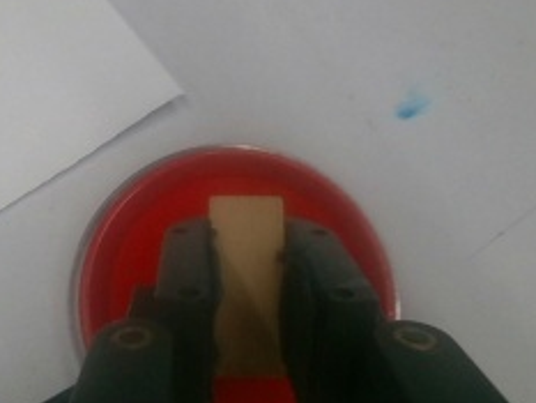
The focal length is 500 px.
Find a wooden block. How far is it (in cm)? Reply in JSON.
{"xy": [247, 217], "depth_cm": 9.7}
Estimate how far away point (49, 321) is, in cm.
12.6
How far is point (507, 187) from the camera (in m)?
0.149
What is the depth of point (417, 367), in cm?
6.5
